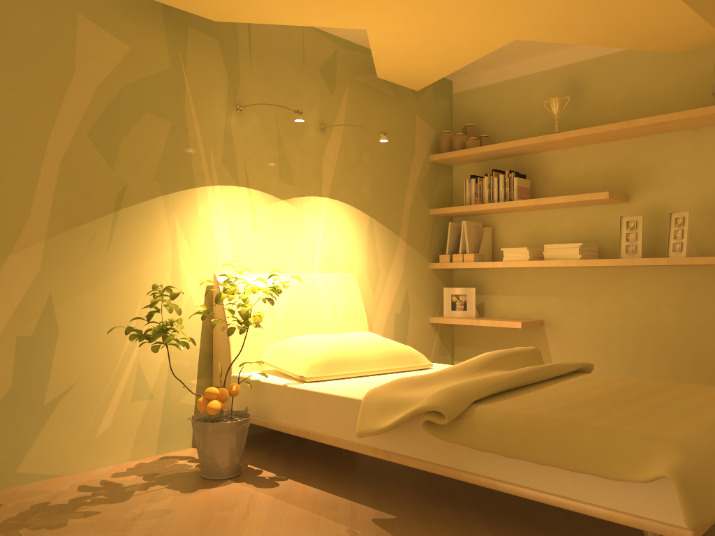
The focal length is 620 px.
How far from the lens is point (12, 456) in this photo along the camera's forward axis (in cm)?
256

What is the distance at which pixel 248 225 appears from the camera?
3419mm

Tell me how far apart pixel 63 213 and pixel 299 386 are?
129 cm

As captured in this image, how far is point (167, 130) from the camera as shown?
3.08m

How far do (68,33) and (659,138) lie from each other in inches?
129

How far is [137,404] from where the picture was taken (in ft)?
9.67

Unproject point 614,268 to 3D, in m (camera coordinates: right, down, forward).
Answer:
(1.63, 0.00, 3.93)

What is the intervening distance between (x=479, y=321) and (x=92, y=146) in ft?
8.79

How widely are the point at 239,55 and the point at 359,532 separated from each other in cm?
252

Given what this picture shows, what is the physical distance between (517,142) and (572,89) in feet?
1.75

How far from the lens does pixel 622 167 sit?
12.8ft

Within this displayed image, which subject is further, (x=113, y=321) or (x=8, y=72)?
(x=113, y=321)

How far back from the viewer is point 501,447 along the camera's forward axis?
1937mm

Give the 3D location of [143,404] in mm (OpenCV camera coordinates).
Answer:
(-1026, 655, 2969)

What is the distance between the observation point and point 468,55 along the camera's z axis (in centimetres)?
359

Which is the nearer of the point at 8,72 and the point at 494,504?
the point at 494,504

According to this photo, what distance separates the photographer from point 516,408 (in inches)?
81.2

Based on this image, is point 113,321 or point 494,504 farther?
point 113,321

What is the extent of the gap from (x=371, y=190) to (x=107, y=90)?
5.94 ft

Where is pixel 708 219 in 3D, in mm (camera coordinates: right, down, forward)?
(2018, -279, 3561)

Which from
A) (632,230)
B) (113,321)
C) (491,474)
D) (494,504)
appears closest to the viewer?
(491,474)

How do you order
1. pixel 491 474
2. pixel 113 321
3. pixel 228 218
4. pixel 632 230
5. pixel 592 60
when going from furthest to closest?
pixel 592 60 > pixel 632 230 > pixel 228 218 > pixel 113 321 > pixel 491 474

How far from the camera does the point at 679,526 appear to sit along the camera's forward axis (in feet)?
5.35
